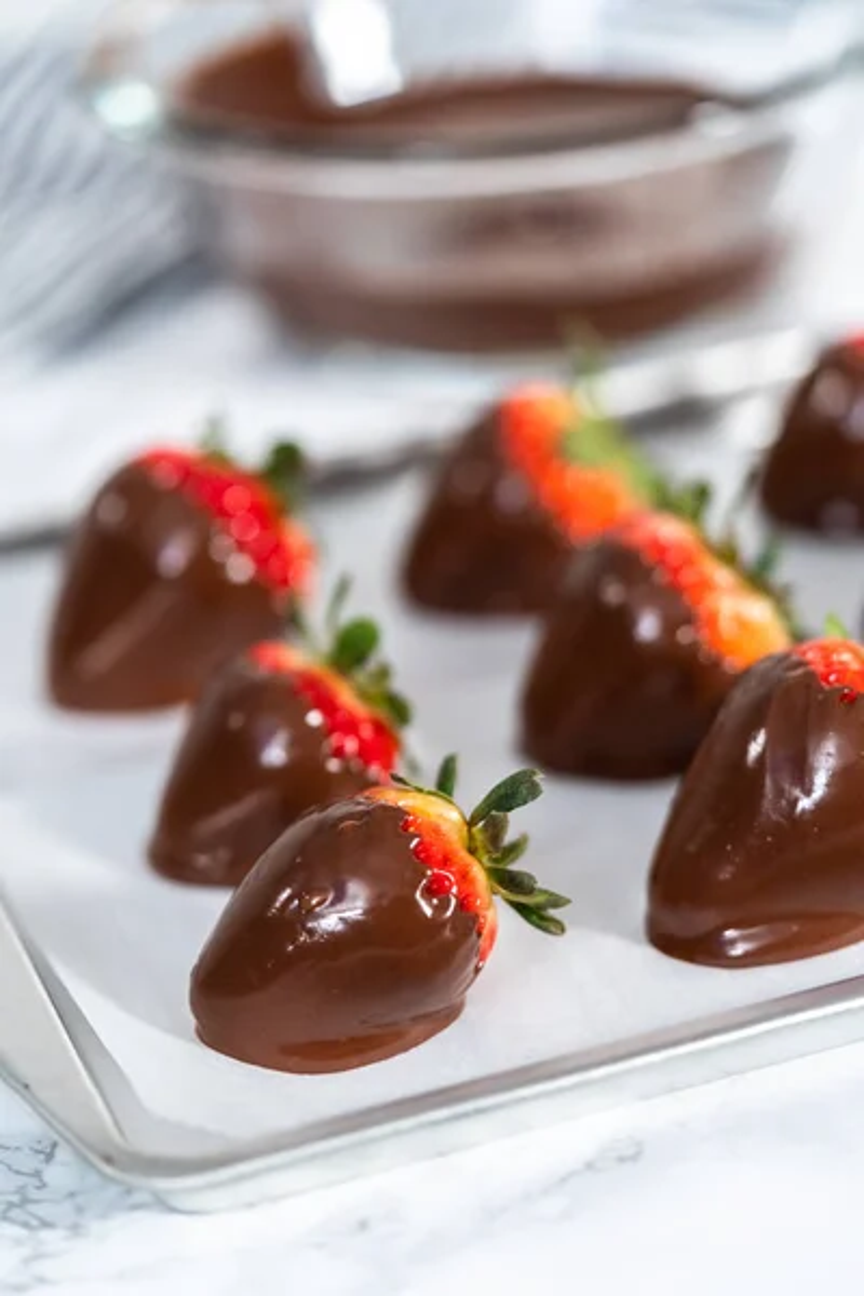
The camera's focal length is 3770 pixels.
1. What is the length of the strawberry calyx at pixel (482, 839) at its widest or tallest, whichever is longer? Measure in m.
0.029 m
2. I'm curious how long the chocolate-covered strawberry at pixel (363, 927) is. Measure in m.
0.052 m
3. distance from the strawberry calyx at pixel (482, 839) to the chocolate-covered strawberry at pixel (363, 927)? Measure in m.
0.020 m
